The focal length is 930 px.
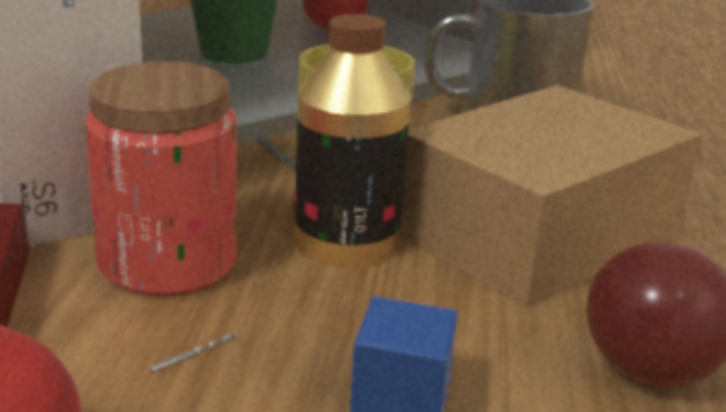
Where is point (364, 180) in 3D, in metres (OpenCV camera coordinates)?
(0.001, -0.014, 0.515)

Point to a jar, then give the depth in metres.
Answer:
(163, 176), 0.462 metres

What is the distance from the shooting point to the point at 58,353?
1.469 feet

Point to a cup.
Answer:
(233, 6)

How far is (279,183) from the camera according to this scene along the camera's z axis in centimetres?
63.3

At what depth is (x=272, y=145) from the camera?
2.225ft

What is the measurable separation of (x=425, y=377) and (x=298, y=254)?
0.537 feet

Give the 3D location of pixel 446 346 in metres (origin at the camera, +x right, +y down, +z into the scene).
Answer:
(0.035, 0.060, 0.408)

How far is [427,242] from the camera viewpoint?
55.8cm

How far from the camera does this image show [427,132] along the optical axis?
1.804 ft

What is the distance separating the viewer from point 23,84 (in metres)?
0.495

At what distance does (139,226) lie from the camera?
0.474m

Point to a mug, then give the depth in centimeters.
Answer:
(516, 45), 68.8 centimeters

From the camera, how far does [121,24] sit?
20.06 inches
